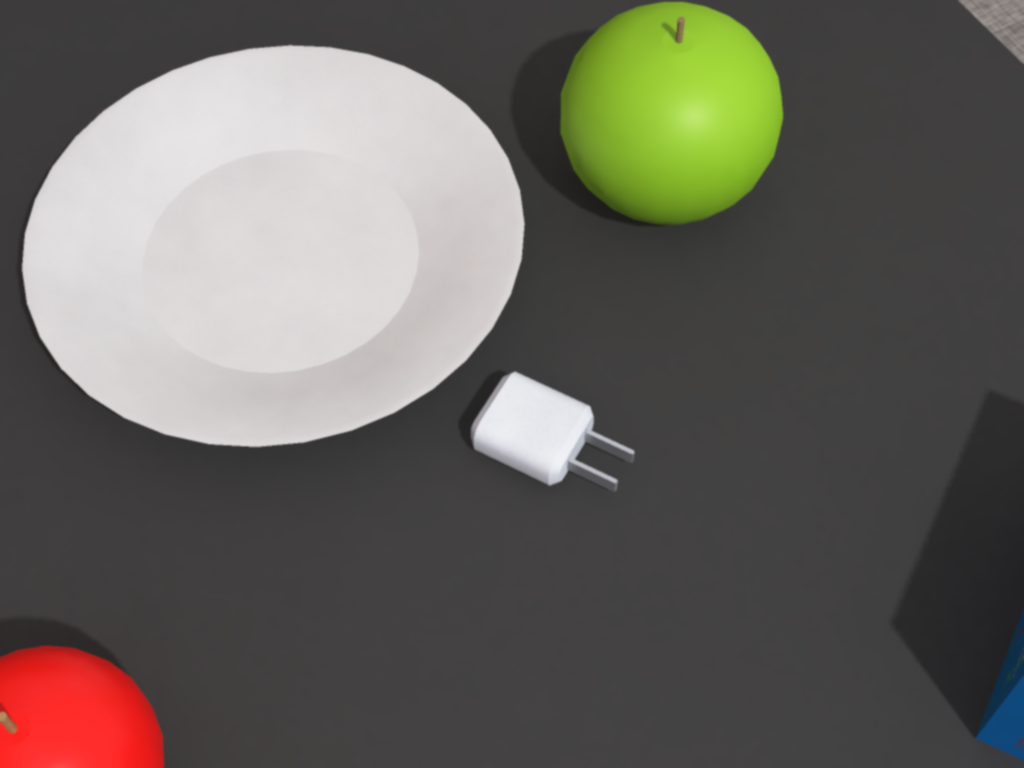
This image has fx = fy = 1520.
Question: In this picture, how far from the camera is the plate seen at (273, 246)?
Answer: 572 millimetres

Question: Tell me how far into the scene the plug seen at (540, 432) sits, measured from the camera.
Answer: 514 millimetres

Question: Say the depth of pixel (35, 335).
Answer: 557 millimetres

Question: I need to know: is pixel (138, 230) nearer the camera than pixel (129, 754) is? Reply YES or NO.
Answer: NO

Question: Say the depth of pixel (696, 450).
Answer: 529 millimetres

Question: Pixel (636, 0) or pixel (103, 520): which one is nearer the camera?
Answer: Pixel (103, 520)

Question: So how far away from us is pixel (373, 252) in this picture?
Answer: 570 millimetres

